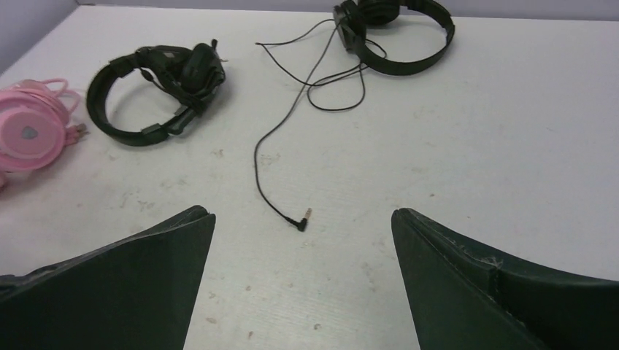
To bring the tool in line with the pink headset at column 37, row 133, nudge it left.
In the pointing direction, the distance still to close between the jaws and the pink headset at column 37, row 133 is 0.216 metres.
